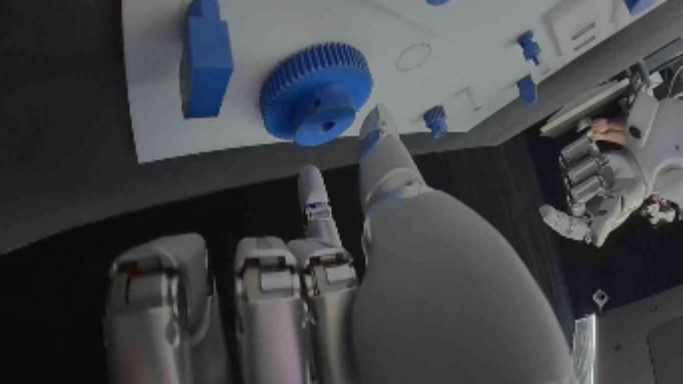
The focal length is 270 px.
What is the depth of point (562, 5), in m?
0.141
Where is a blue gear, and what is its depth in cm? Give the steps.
Position in the image: (316, 93)
Edge pixels: (262, 113), (370, 77)
Span in pixels = sqrt((370 - 262)^2 + (113 - 77)^2) = 114 px
Physical span: about 5.5 cm
Distance from the camera = focal length * physical span / span in pixels = 270 * 5.5 / 114 = 13.0 cm
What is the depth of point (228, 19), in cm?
7.5
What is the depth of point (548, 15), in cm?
15.1
